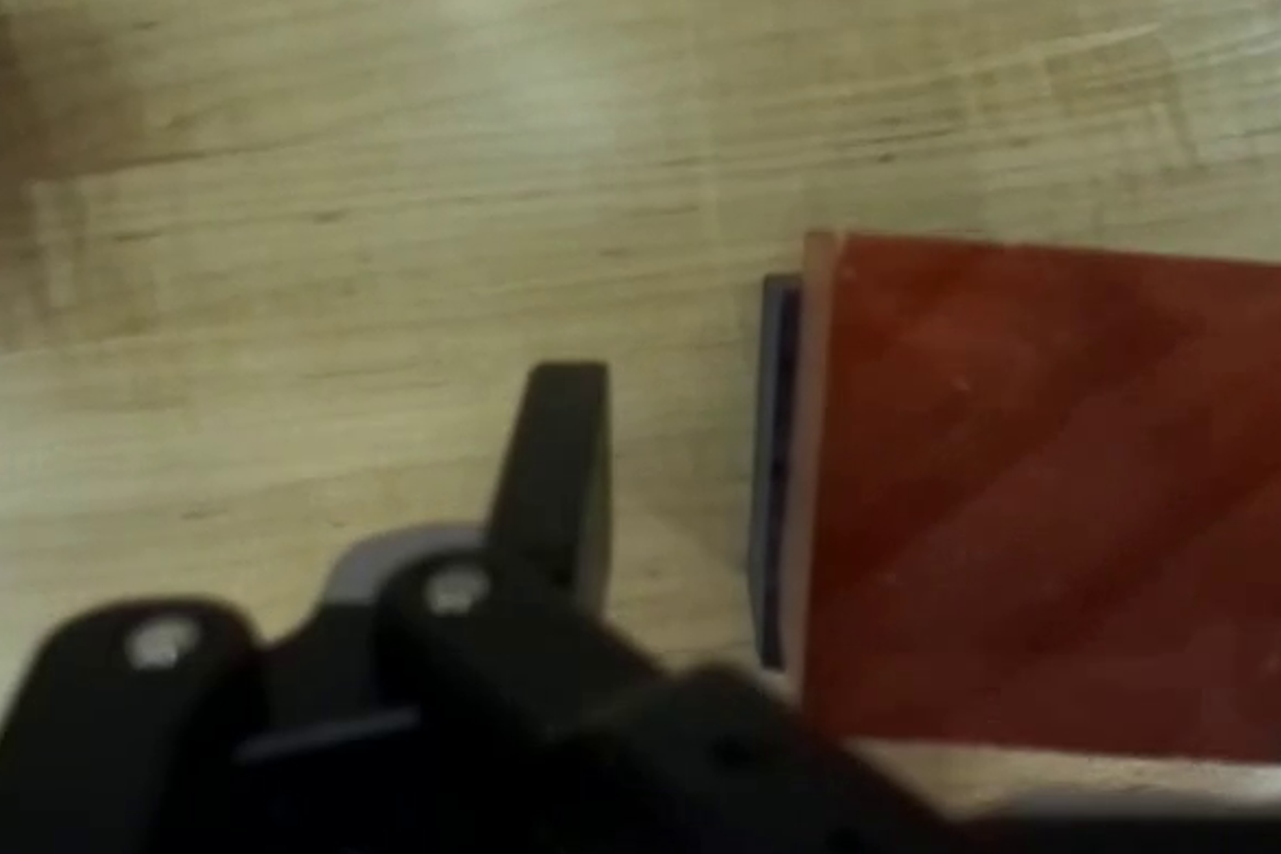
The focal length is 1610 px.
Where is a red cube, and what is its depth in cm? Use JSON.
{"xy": [1076, 500], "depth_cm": 16.0}
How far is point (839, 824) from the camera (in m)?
0.084
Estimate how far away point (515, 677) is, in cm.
10.2
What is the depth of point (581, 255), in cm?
25.8
